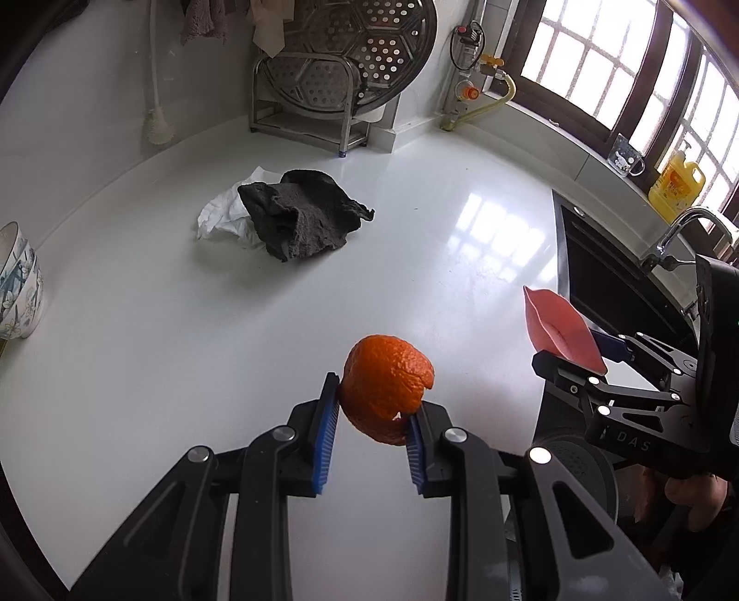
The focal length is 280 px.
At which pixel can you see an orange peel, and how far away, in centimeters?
(386, 386), 9.4 centimeters

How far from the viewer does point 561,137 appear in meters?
0.481

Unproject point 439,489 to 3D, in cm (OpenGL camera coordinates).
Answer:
(1.9, -4.8, -6.3)

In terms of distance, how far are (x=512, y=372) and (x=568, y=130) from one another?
0.767 metres

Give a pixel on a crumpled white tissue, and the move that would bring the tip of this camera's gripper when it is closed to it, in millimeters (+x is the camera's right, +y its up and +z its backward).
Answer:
(224,214), offset (-166, 144, -151)

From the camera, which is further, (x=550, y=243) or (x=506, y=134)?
(x=506, y=134)

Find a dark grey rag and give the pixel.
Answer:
(300, 217)

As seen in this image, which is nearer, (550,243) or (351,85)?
(351,85)

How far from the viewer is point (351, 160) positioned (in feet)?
1.319

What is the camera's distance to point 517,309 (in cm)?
27.8

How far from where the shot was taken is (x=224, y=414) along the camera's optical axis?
6.73 inches

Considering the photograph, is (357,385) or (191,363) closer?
(357,385)

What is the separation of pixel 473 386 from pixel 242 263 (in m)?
0.236

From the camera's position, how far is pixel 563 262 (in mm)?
360

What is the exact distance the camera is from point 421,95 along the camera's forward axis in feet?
1.428

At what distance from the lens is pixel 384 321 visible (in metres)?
0.240

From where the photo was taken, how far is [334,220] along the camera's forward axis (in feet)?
0.961

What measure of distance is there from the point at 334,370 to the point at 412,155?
421mm

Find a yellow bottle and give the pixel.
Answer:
(676, 185)

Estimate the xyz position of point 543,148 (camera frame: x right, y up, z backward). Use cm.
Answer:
(44.2, 40.8, -53.1)

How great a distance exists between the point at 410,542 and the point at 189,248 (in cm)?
32.8
